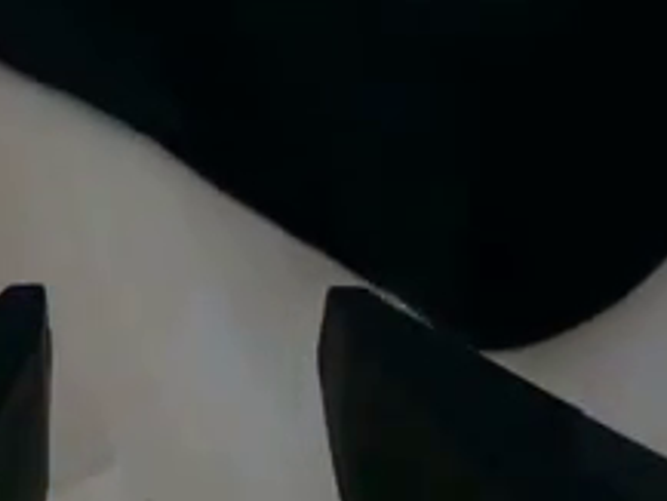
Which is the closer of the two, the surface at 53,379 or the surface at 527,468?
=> the surface at 527,468
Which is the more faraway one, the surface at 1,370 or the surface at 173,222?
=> The farther one is the surface at 173,222.
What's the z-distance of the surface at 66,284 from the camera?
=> I'd say 30.6 centimetres.
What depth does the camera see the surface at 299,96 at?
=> I'd estimate 30.9 centimetres.
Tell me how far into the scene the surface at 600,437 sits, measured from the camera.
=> The surface at 600,437 sits about 7.7 centimetres away.
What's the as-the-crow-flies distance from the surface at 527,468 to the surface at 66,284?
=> Best guess: 25.3 centimetres.
